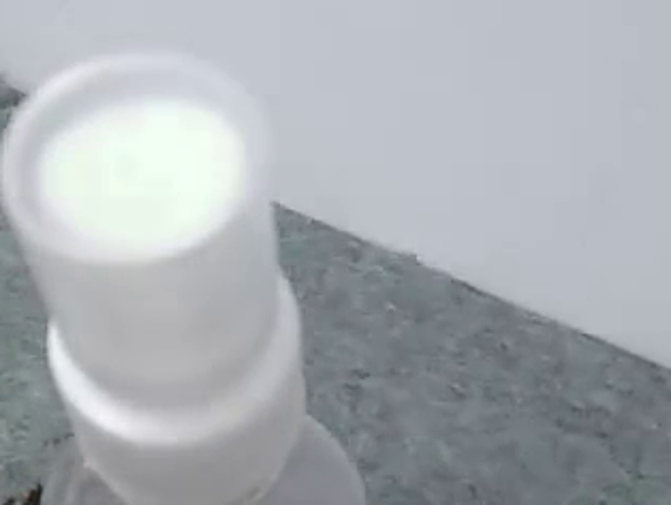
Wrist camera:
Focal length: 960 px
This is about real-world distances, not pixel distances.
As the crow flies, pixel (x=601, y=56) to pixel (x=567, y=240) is 6.5 centimetres.
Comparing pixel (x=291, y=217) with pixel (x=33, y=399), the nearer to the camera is pixel (x=33, y=399).
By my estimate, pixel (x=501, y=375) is 33.9 centimetres from the camera.
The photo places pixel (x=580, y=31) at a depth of 31.5 centimetres.
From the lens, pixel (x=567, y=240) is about 34.8 centimetres away.
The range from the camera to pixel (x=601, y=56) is 31.5 centimetres.
